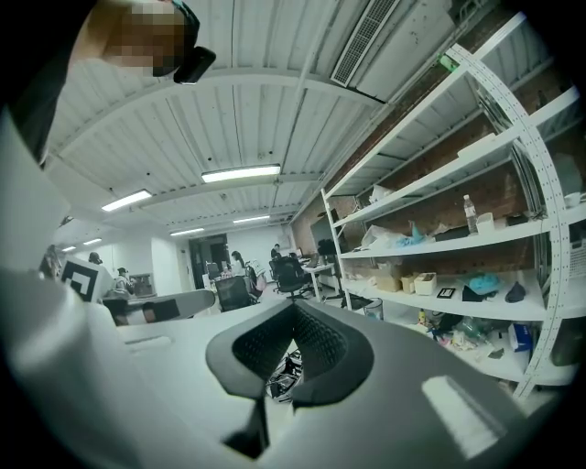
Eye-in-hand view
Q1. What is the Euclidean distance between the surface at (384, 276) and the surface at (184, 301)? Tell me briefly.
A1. Best guess: 1.41 m.

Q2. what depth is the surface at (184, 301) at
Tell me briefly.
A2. 0.11 m, roughly.

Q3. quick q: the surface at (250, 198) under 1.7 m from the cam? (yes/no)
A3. No

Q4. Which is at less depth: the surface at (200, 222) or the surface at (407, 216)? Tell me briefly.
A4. The surface at (407, 216), I think.

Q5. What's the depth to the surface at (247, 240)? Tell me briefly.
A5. Roughly 4.71 m from the viewpoint.

